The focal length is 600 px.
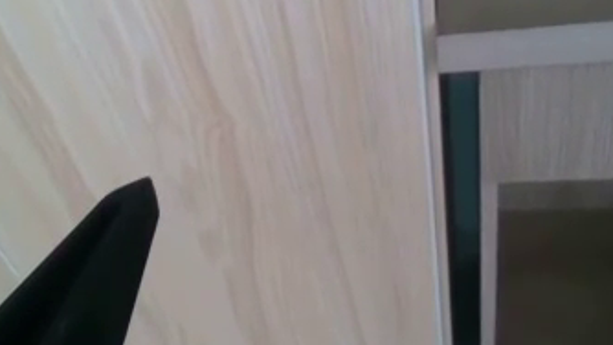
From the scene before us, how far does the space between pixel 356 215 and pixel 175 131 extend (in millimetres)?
158

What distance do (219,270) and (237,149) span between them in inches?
5.81

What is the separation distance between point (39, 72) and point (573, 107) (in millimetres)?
377

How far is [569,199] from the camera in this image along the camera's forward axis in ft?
3.118

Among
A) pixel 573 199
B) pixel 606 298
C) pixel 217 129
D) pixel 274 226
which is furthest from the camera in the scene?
pixel 573 199

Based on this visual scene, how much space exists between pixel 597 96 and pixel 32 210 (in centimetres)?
46.6

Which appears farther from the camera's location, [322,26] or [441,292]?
[441,292]

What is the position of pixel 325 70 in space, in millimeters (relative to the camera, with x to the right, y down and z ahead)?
(14, -68, 413)

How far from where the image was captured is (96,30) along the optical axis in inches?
16.41

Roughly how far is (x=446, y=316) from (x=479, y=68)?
0.266 metres

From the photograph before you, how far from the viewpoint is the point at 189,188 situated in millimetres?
498

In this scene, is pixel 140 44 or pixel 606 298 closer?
pixel 140 44

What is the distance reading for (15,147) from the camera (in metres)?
0.495

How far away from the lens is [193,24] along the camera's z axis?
40.5cm

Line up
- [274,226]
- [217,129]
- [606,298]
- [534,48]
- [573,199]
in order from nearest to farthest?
[534,48], [217,129], [274,226], [606,298], [573,199]

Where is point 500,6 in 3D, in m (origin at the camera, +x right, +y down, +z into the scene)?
(0.128, -0.108, 0.401)

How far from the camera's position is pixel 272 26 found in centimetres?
39.8

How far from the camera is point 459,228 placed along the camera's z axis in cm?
52.6

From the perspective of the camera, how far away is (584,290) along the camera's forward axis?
84.9 cm

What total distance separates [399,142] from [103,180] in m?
0.244

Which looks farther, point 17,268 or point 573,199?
point 573,199

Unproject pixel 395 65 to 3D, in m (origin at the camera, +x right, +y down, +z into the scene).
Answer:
(0.059, -0.070, 0.404)

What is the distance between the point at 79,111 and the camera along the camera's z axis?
46.2 centimetres
